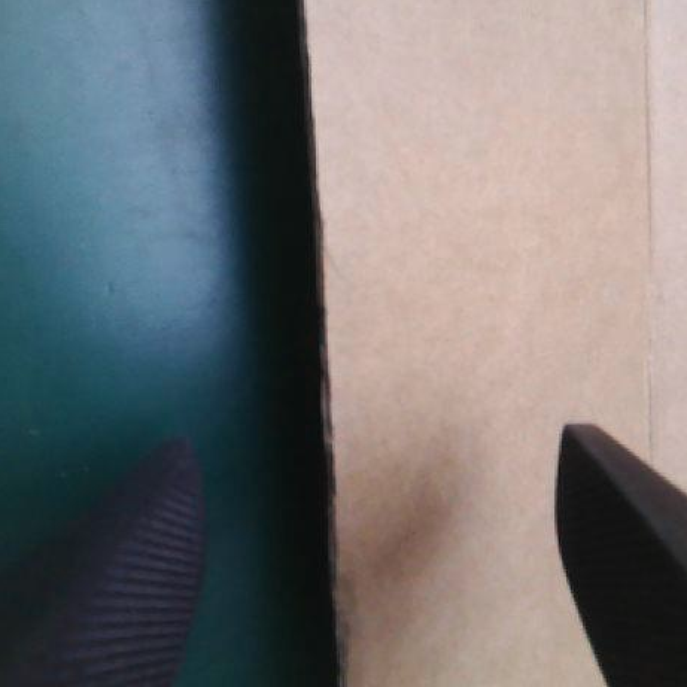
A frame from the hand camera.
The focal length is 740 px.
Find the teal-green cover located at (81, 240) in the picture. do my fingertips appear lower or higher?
In the picture, the fingertips appear lower than the teal-green cover located at (81, 240).
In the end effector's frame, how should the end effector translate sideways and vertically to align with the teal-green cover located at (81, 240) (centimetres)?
Shift 5.5cm left and 3.2cm up.
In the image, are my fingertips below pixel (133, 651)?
No.
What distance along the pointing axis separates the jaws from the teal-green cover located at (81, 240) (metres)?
Estimated 0.032m.
